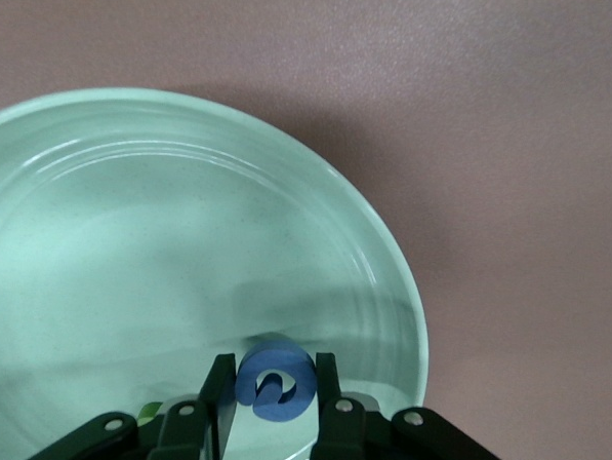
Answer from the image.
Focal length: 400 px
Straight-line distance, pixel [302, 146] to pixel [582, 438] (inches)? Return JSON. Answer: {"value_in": 7.3}
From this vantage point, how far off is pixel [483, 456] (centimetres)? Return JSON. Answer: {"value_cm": 9.3}
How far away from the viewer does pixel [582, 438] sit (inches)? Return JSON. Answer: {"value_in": 7.1}
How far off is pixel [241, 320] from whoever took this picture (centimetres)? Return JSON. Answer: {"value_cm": 16.1}
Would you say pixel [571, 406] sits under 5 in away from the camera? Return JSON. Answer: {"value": false}
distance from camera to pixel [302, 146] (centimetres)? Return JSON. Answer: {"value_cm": 12.4}
